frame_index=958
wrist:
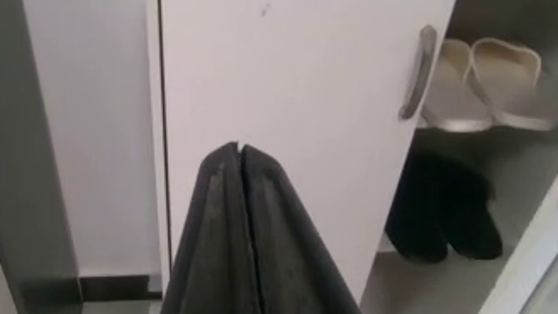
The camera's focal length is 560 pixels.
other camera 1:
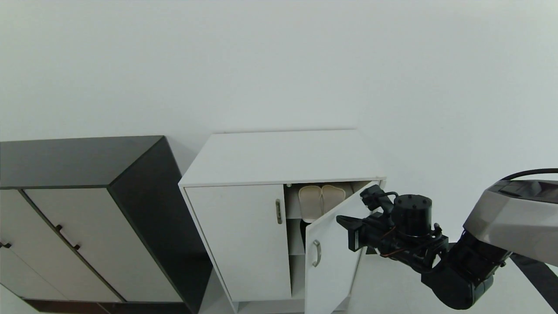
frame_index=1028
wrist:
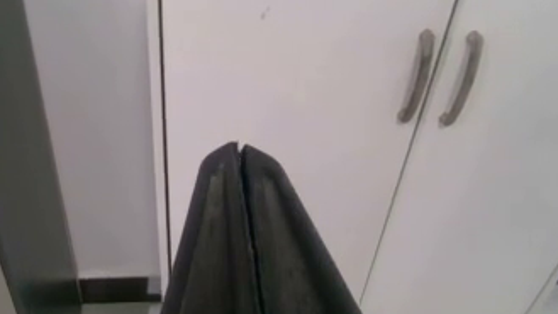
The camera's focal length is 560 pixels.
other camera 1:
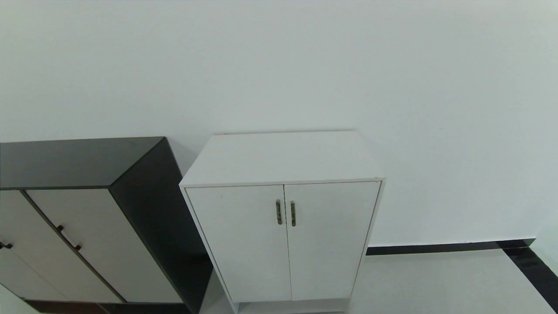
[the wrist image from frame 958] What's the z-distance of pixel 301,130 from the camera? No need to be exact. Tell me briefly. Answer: That's 25 in.
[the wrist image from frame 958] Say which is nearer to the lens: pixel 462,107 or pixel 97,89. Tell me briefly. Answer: I'd say pixel 462,107.
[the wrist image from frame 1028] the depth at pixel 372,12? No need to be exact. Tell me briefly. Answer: That's 22 in.
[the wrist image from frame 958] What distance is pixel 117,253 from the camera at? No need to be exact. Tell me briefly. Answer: Approximately 42 in.
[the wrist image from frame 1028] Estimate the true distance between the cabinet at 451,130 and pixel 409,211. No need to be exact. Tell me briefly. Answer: About 5 in, straight-line.
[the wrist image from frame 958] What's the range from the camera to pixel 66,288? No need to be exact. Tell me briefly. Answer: Close to 38 in.
